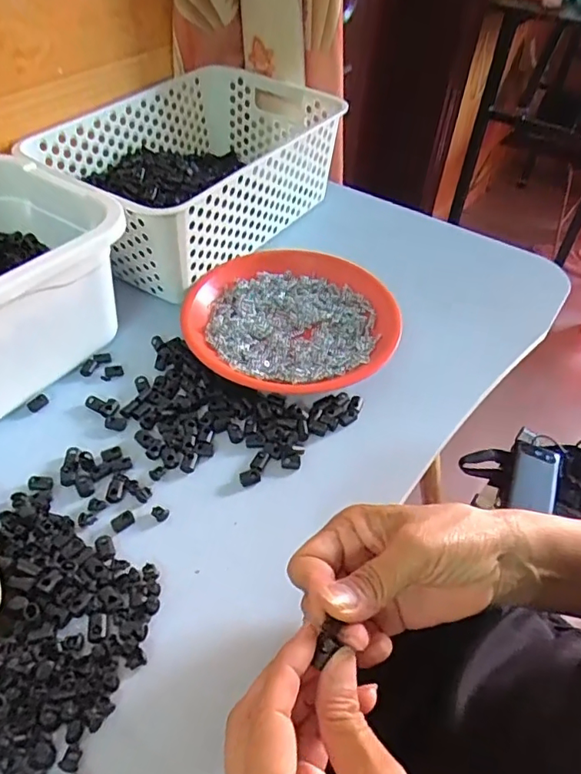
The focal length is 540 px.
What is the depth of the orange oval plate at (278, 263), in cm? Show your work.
Endpoints: (179, 322), (402, 322)
True size ≈ 21.2 cm
Size in pixels = 402 − 179 = 223 px
Depth = focal length × true size ÷ size in pixels = 540 × 21.2 ÷ 223 = 51.3 cm
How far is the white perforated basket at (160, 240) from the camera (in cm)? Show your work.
Endpoints: (112, 262), (346, 104)
True size ≈ 31.0 cm
Size in pixels = √((346 − 112)² + (262 − 104)²) = 282 px
Depth = focal length × true size ÷ size in pixels = 540 × 31.0 ÷ 282 = 59.4 cm
